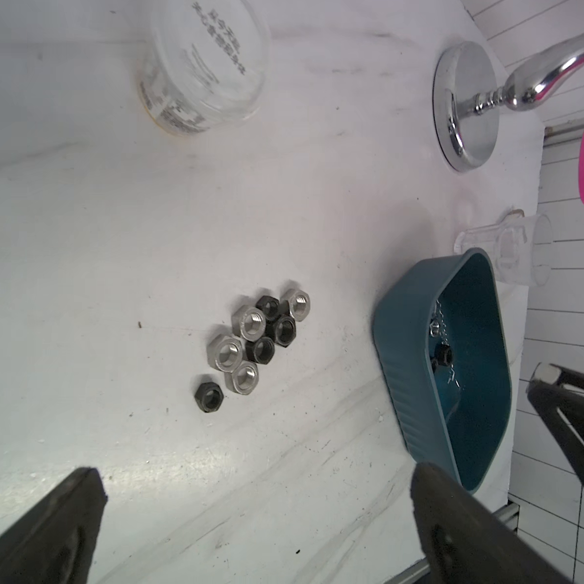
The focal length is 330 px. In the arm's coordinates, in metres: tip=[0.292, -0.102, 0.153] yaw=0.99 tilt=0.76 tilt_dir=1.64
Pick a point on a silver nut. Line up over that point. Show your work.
Silver nut: pixel (226, 348)
Spot straight below the gripper: (113, 372)
Error right in the image ~ 0.082 m
Error up in the image ~ 0.005 m
Image right, in the arm's axes = (cos(yaw), sin(yaw)) = (cos(0.99), sin(0.99)) = (0.549, 0.836)
Image up, in the arm's axes = (-sin(yaw), cos(yaw)) = (-0.836, 0.549)
Move = error right * image right + error up * image up = 0.082 * (0.549, 0.836) + 0.005 * (-0.836, 0.549) = (0.041, 0.071) m
New position = tip + move = (0.292, -0.102) + (0.041, 0.071) = (0.333, -0.031) m
Length of the move = sqrt(0.041**2 + 0.071**2) = 0.082 m
Lined up before the move (within 0.02 m)? 0.082 >= 0.02, so no
